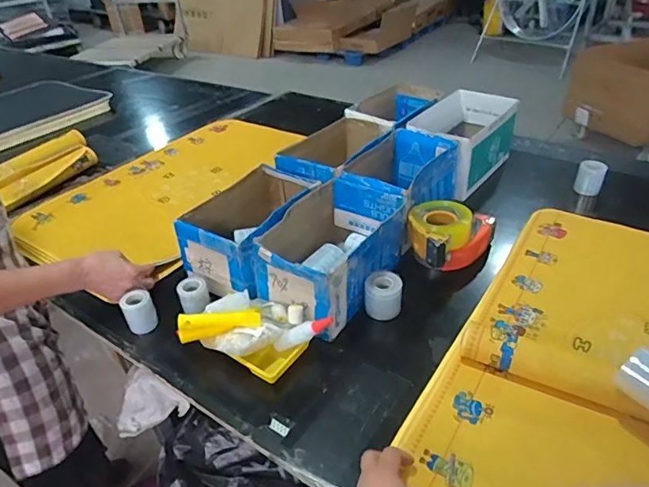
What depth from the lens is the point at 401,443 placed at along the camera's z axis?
2.076 feet

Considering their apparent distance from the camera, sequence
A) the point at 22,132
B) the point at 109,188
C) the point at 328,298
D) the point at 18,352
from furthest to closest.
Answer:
the point at 22,132 > the point at 109,188 > the point at 18,352 > the point at 328,298

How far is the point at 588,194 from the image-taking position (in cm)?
118.7

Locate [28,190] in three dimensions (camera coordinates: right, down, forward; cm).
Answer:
(-82.3, -14.5, 132.8)

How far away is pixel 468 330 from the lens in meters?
0.748

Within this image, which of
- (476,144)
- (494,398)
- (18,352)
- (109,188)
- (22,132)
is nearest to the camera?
(494,398)

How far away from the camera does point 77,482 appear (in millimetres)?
1199

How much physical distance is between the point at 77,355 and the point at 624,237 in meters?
1.848

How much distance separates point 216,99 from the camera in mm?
2035

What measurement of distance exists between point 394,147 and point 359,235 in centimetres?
32.7

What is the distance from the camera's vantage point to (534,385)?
698 millimetres

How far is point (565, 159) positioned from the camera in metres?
1.325

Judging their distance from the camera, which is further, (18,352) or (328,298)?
(18,352)

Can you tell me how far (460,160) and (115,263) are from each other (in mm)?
795

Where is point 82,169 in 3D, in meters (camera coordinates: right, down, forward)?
(-0.720, -0.219, 1.426)

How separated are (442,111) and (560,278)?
66.3cm

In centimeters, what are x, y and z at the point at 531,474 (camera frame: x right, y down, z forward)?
(27.0, 30.2, 60.2)

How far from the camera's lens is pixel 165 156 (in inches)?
58.90

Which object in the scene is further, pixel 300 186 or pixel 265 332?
pixel 300 186

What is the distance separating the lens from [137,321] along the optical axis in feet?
2.811

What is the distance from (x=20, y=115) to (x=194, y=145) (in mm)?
1117

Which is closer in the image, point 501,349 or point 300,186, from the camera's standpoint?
point 501,349

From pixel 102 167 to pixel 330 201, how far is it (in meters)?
0.863
